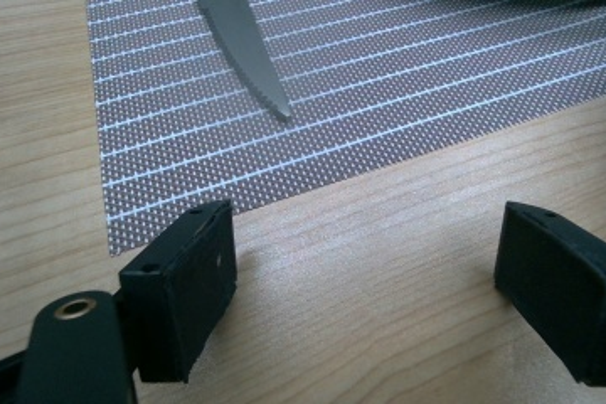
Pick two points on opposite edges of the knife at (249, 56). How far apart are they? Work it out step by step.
Physical size: about 1.6 cm
Opposite edges: (231, 67), (265, 48)
Size in the image = sqrt((265 - 231)^2 + (67 - 48)^2) = 39 px
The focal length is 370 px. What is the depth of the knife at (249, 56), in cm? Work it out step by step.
Distance from the camera = focal length * physical size / size in the image = 370 * 1.6 / 39 = 15.2 cm
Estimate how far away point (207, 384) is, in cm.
8.9
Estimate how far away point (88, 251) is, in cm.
10.5
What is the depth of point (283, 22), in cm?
15.6
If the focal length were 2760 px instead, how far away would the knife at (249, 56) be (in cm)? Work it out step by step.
Distance from the camera = focal length * physical size / size in the image = 2760 * 1.6 / 39 = 113.2 cm
